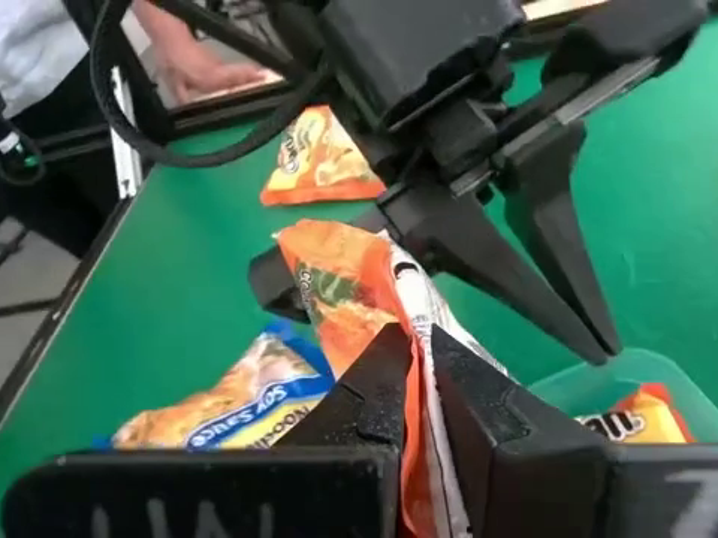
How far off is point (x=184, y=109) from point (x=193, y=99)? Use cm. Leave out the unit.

1.8

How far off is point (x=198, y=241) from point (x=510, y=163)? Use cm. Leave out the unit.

36.4

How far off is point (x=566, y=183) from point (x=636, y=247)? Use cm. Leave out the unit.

19.0

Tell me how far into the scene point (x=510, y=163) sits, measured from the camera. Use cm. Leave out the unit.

16.5

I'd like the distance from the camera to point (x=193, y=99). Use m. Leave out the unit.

0.642

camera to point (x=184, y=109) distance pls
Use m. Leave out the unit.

0.643

